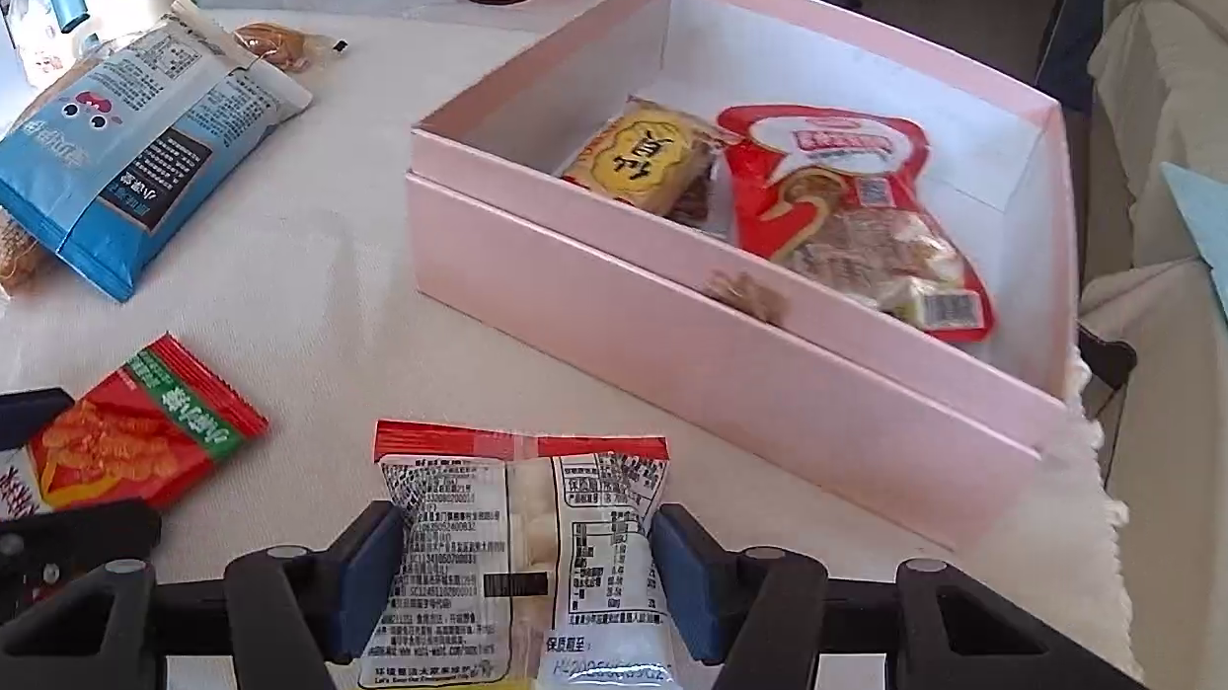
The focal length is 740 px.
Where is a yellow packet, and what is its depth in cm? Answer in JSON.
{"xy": [646, 160], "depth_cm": 25.8}
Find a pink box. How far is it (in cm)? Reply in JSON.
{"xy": [721, 358], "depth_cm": 18.9}
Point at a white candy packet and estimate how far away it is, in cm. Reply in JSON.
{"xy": [526, 567], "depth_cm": 12.2}
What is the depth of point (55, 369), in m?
0.229
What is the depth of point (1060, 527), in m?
0.182
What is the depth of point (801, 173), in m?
0.261
